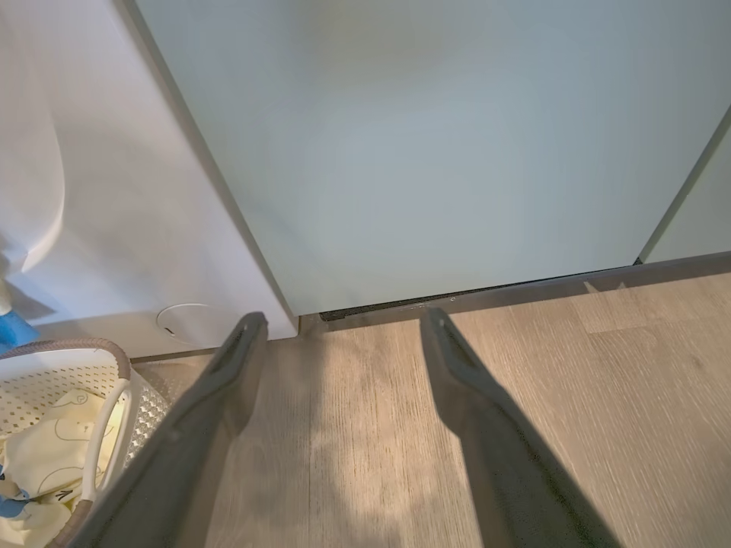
[request] Estimate depth: point (349, 444). (in cm) No need to be exact.
[reply] 45 centimeters
[request] Give me the depth of point (469, 313). (in cm) No need to be exact.
[reply] 54 centimeters
[request] From where the camera stands, is point (423, 156) or point (446, 240) closer?
[reply] point (423, 156)
[request] Estimate the distance between the camera and point (557, 354). (in cm) No need to be exact.
[reply] 49 centimeters
[request] Need the farther of point (186, 374) and point (401, 506) from the camera.
[reply] point (186, 374)
